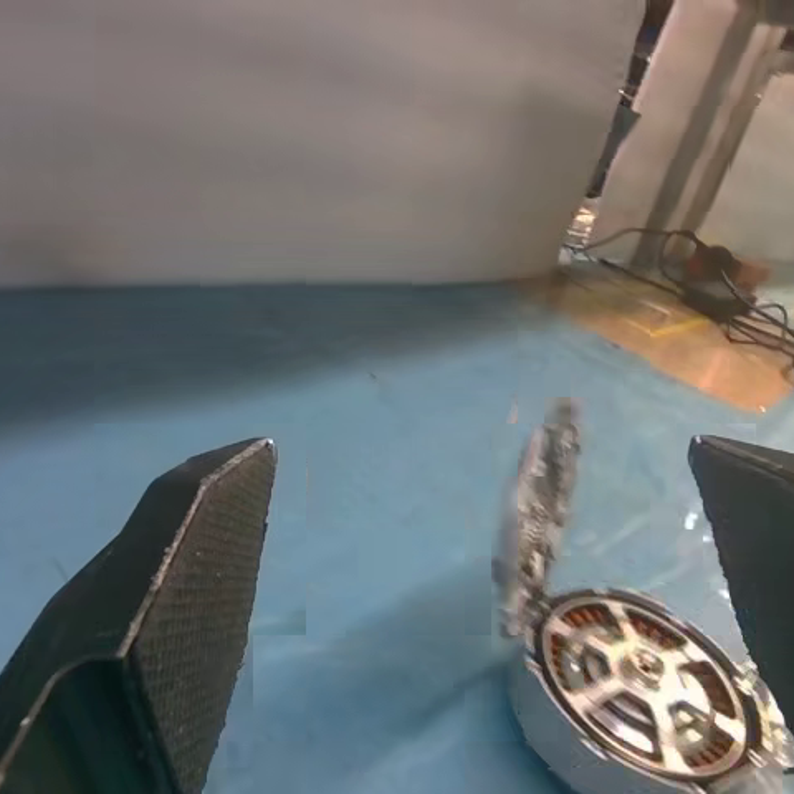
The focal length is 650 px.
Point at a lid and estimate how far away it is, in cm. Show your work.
Location: (538, 497)
Opposite edges: (507, 636), (561, 400)
Apparent span = sqrt((561 - 507)**2 + (636 - 400)**2) = 242 px
Actual span ~ 8.7 cm
Distance from the camera = focal length * actual span / apparent span = 650 * 8.7 / 242 = 23.4 cm
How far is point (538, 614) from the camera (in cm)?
25.5
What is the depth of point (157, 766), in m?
0.065
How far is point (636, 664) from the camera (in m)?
0.248
